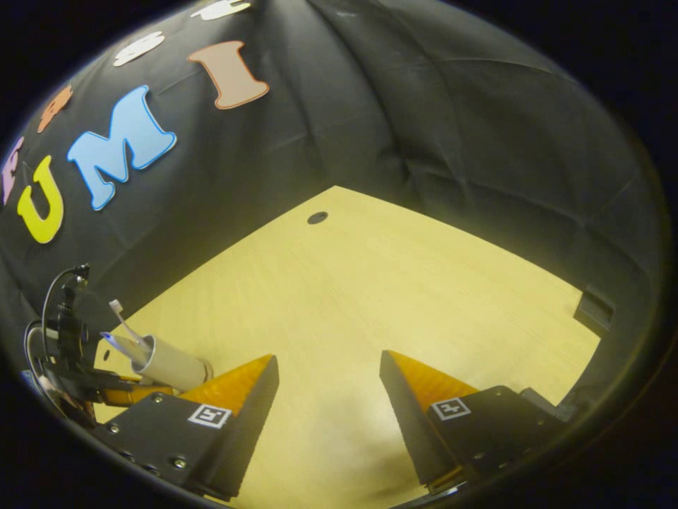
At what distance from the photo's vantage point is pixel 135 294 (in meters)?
0.530

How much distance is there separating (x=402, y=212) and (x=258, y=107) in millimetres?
511

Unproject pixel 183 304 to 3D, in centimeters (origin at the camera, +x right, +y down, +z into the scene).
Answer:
(-39.7, 14.3, 47.1)

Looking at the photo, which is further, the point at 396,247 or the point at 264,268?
the point at 264,268

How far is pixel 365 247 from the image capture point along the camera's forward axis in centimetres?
41.4

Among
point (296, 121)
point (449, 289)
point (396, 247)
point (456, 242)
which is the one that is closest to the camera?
point (449, 289)

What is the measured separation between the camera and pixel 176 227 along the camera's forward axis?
1.743ft

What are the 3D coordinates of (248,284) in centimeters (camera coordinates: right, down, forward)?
(-18.9, 7.1, 44.4)

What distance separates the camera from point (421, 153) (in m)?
0.563

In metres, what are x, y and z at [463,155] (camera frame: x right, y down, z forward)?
(0.303, -0.269, 0.439)

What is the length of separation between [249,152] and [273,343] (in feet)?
1.820

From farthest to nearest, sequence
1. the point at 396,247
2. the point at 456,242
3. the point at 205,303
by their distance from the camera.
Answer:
the point at 205,303 → the point at 396,247 → the point at 456,242

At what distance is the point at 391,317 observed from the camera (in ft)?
0.921

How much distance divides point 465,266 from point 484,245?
6.0cm

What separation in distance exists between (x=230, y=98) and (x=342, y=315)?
662 mm

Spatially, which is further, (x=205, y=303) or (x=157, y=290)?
(x=157, y=290)

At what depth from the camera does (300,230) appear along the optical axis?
556mm

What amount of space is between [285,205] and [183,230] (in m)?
0.325

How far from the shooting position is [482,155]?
1.285 feet

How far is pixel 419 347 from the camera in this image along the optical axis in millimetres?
234

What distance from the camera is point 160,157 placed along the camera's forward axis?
0.414m

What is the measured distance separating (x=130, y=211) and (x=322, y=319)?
63.1 cm
